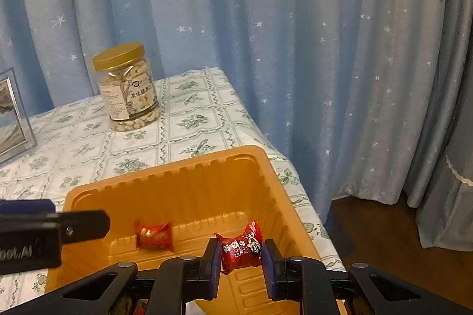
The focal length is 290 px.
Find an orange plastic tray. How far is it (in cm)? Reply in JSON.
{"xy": [273, 181], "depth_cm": 25.0}
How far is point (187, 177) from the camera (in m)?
0.28
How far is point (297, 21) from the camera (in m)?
0.71
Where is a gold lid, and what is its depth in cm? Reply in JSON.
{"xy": [119, 57], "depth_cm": 40.4}
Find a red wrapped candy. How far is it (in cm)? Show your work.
Location: (153, 235)
Edges: (153, 250), (154, 224)
Span in pixels = sqrt((154 - 153)**2 + (250 - 224)**2) = 26 px
Physical span ~ 2.6 cm
Depth = focal length * physical span / span in pixels = 290 * 2.6 / 26 = 29.0 cm
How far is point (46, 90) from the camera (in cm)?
64.4
